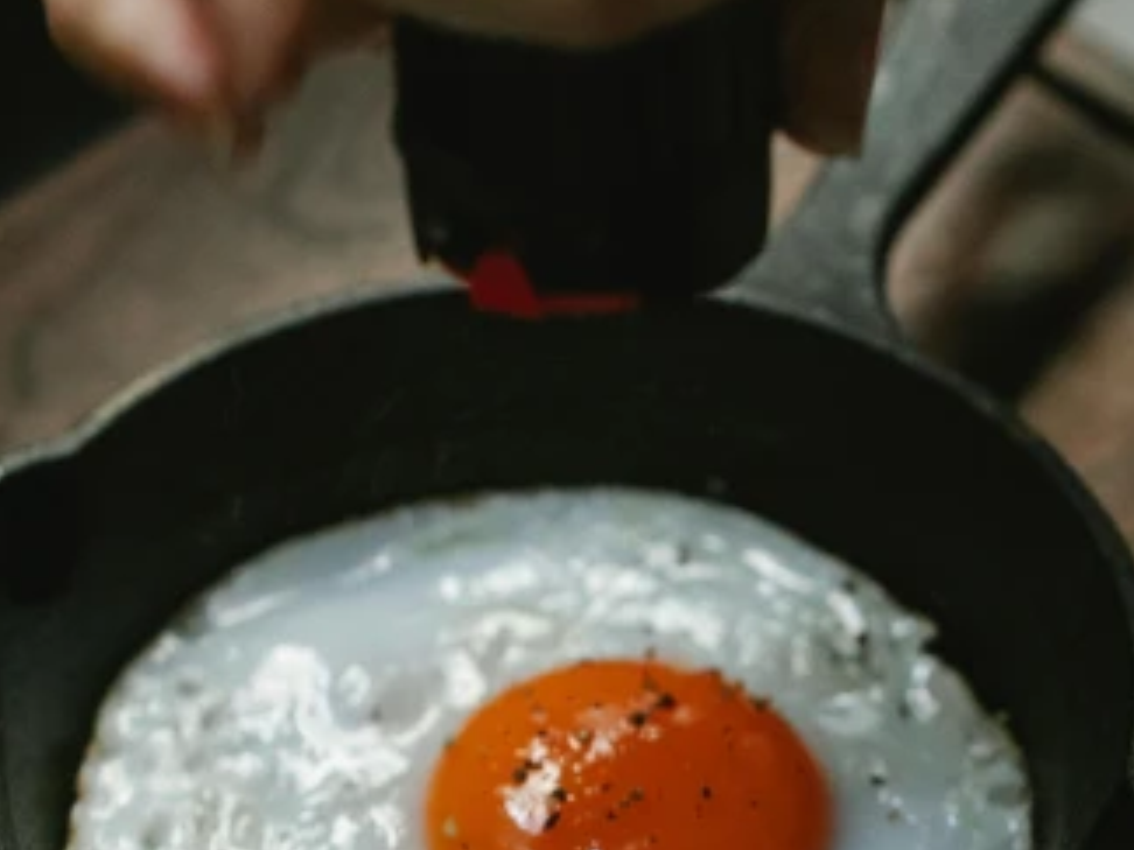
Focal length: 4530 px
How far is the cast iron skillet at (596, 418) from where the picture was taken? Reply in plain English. Along the camera's viewing axis, the cast iron skillet at (596, 418) is 62 cm out.
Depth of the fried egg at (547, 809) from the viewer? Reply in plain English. The z-distance from the camera to the fried egg at (547, 809) is 56 cm.
